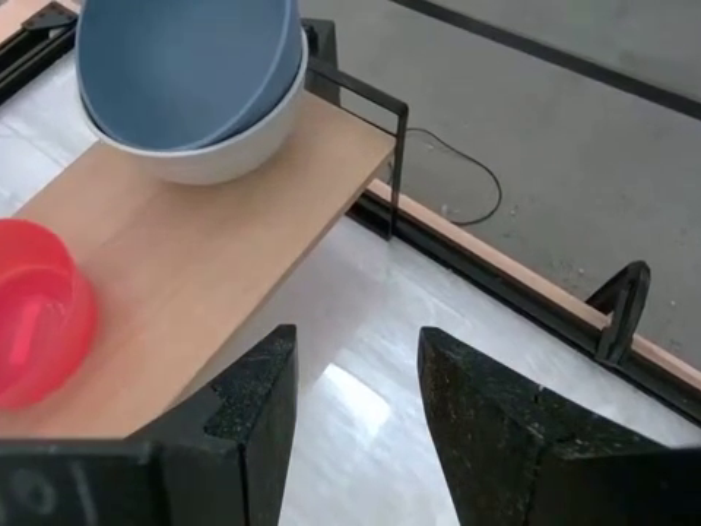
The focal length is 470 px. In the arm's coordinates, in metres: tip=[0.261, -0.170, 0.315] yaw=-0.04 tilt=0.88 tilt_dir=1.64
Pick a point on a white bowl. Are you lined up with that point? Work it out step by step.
White bowl: pixel (234, 140)
Going straight down, the gripper lands at: (374, 479)
Offset right in the image: about -0.066 m
Offset up in the image: about 0.151 m
Image right, in the arm's axes = (cos(yaw), sin(yaw)) = (cos(-0.04), sin(-0.04)) = (0.999, -0.040)
Image up, in the arm's axes = (-sin(yaw), cos(yaw)) = (0.040, 0.999)
Move = offset right * image right + offset up * image up = -0.066 * (0.999, -0.040) + 0.151 * (0.040, 0.999) = (-0.060, 0.153) m
New position = tip + move = (0.261, -0.170) + (-0.060, 0.153) = (0.201, -0.017) m
Length of the move = sqrt((-0.060)^2 + 0.153^2) = 0.164 m
Lined up (within 0.02 m)? 0.164 >= 0.02, so no
